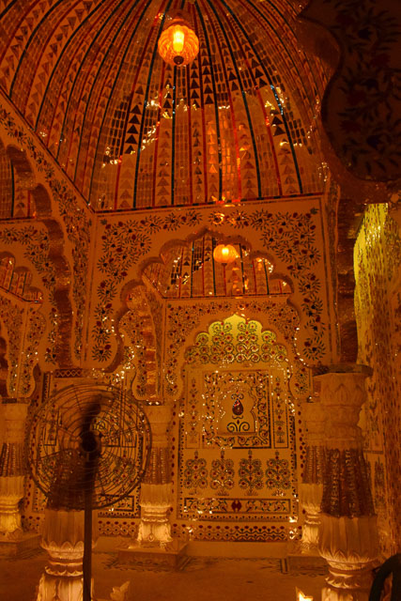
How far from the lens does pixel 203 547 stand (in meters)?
8.02

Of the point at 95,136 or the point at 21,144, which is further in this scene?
the point at 95,136

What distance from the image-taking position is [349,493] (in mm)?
3770

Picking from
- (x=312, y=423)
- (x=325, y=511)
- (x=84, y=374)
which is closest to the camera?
(x=325, y=511)

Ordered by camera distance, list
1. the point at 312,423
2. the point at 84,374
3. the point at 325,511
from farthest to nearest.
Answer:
the point at 312,423 → the point at 84,374 → the point at 325,511

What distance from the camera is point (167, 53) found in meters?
3.48

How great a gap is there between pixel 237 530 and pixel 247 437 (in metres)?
1.44

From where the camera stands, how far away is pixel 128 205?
5039mm

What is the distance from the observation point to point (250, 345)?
896 centimetres

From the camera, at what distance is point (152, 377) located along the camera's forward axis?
7438mm

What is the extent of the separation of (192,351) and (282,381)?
5.40 feet

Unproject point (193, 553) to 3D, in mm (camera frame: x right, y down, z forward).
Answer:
(-103, 3948, 8008)

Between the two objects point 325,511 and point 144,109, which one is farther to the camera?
point 144,109

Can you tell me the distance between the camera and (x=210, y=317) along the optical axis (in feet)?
27.1

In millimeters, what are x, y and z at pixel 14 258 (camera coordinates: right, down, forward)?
(-1848, -415, 5102)

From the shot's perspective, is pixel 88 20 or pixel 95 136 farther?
pixel 95 136

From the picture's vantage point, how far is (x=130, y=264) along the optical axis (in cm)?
486

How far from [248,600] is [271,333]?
4441 mm

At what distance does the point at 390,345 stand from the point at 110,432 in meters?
2.33

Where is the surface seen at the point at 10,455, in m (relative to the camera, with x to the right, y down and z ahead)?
(-2.95, 2.41, 7.97)

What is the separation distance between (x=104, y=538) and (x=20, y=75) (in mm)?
7027

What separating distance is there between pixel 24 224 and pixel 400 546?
4.30 m

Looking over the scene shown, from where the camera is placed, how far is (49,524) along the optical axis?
13.5ft
